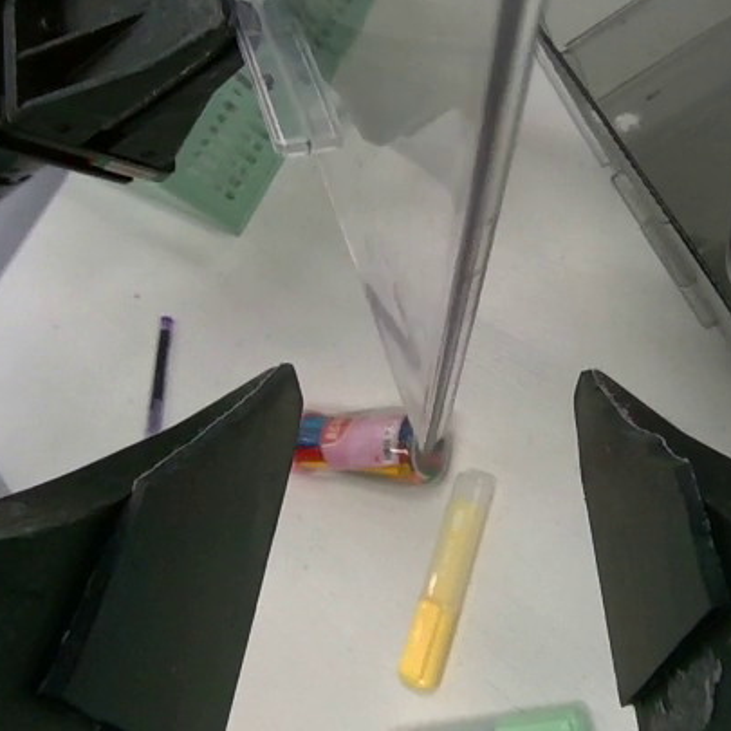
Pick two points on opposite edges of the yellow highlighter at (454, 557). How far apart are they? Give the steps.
Actual size: about 12.1 cm
Opposite edges: (415, 688), (480, 472)
Size in the image = sqrt((480 - 415)^2 + (688 - 472)^2) = 226 px
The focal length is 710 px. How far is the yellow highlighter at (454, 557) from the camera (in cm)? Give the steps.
Depth = focal length * actual size / size in the image = 710 * 12.1 / 226 = 38.0 cm
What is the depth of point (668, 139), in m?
0.43
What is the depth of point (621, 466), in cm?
11.1
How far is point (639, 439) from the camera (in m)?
0.10
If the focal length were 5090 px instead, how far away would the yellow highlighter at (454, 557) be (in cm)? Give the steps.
Depth = focal length * actual size / size in the image = 5090 * 12.1 / 226 = 272.5 cm
